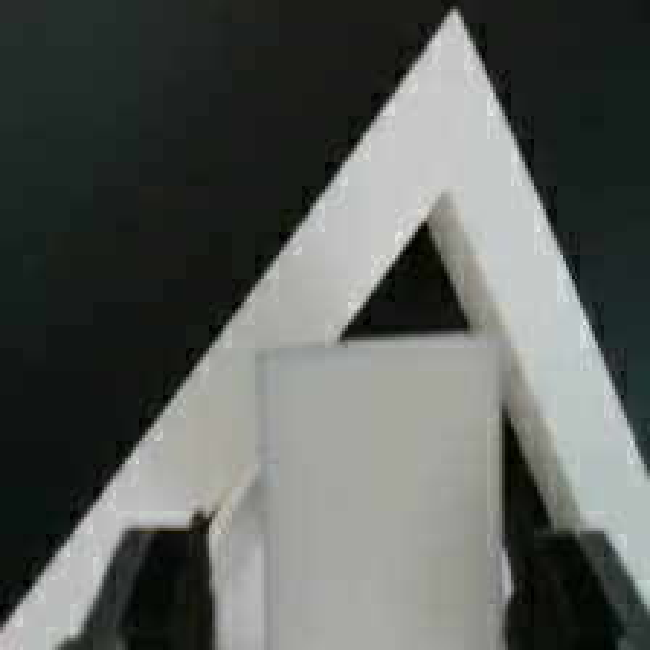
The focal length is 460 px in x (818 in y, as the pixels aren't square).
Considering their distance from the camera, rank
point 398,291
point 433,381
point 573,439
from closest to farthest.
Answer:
point 433,381
point 573,439
point 398,291

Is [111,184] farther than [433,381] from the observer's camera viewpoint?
Yes

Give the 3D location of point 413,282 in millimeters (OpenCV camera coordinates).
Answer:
(29, -7, 155)

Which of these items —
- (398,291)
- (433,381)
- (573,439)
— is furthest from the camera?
(398,291)

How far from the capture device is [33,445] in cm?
14.8

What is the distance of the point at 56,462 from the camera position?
0.488 feet

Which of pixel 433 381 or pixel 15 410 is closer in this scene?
pixel 433 381

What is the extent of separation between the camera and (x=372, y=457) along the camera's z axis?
0.227ft

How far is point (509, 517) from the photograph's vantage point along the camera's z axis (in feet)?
0.534

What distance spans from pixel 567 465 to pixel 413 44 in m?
0.088

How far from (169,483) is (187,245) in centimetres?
4.7

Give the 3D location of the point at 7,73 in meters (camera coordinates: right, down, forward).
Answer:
(-0.101, -0.043, 0.143)

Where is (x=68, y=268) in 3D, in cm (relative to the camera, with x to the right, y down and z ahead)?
(-8.3, -0.9, 14.7)

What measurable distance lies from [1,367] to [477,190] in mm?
150

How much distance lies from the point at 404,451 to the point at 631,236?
0.451ft

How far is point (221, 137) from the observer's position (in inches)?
5.89

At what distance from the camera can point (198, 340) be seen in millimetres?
151

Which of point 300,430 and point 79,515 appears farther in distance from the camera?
point 79,515

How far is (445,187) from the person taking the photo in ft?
0.417

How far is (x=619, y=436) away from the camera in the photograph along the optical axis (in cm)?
13.5

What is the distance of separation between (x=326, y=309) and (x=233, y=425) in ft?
0.100

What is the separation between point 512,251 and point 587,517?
0.165 ft

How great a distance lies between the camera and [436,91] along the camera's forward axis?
126 mm
